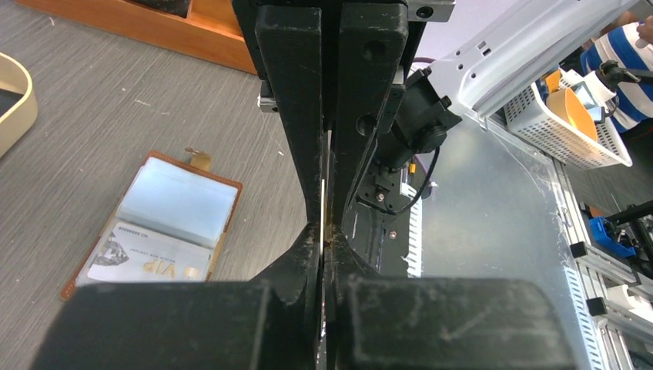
[request] Pushing it toward the image centre, which direction does the brown card holder near [198, 166] go: left or right?
[reply] right
[request] Which side edge, right or left, could the white VIP credit card near [139, 256] reach with the shorter sideways trip?
[reply] left
